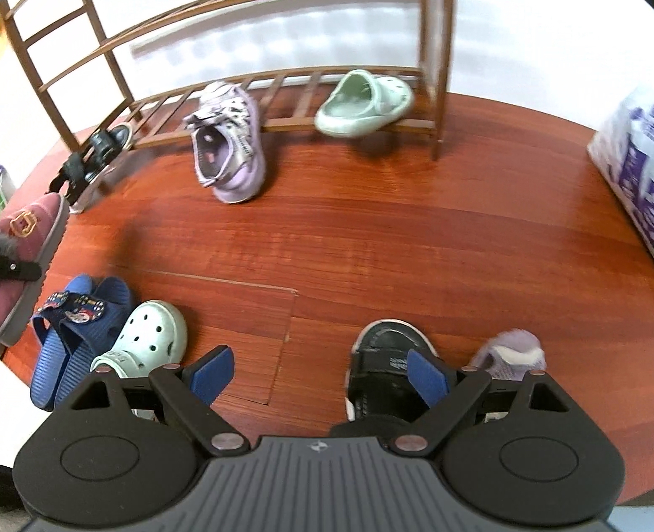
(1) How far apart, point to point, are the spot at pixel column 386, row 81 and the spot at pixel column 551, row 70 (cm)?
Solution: Close to 39.0 cm.
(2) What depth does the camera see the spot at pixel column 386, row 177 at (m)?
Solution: About 0.399 m from the camera.
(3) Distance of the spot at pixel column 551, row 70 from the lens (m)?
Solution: Approximately 0.409 m.
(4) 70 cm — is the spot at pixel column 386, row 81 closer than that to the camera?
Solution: yes
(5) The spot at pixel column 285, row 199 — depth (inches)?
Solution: Estimated at 15.5 in.
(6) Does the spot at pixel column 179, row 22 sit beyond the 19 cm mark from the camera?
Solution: yes
